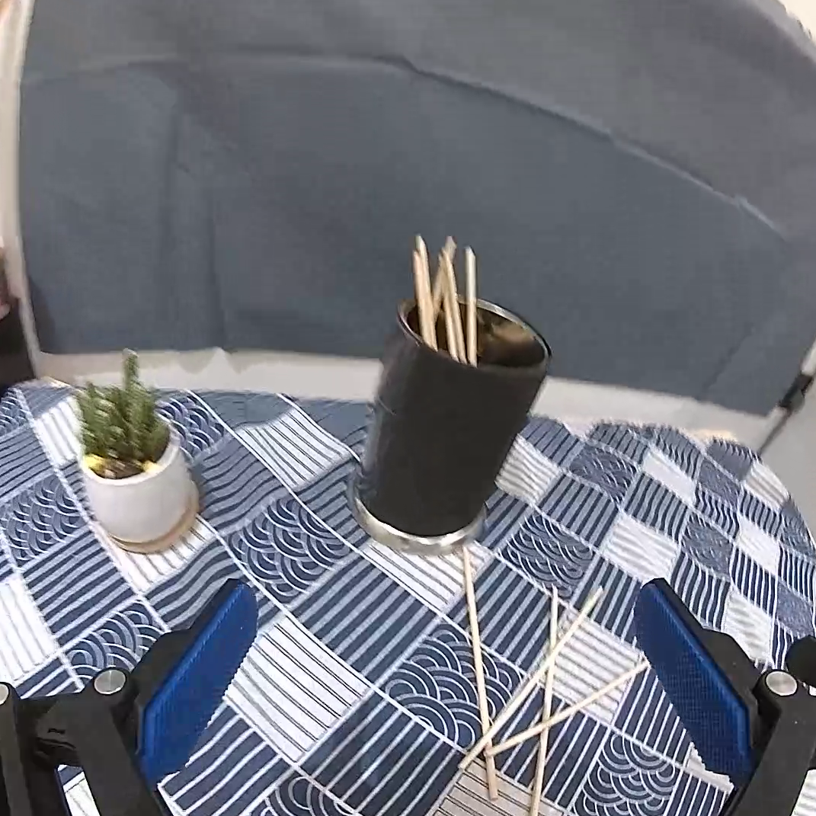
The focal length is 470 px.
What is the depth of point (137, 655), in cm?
22.6
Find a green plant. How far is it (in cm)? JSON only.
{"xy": [125, 435], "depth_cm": 23.8}
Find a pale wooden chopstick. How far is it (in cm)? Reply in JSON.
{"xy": [595, 596], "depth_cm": 35.5}
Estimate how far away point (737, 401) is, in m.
0.710
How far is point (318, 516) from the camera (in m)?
0.351
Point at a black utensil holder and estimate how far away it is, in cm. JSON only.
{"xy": [446, 425], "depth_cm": 28.1}
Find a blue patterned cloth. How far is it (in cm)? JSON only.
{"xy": [324, 800], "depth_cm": 20.2}
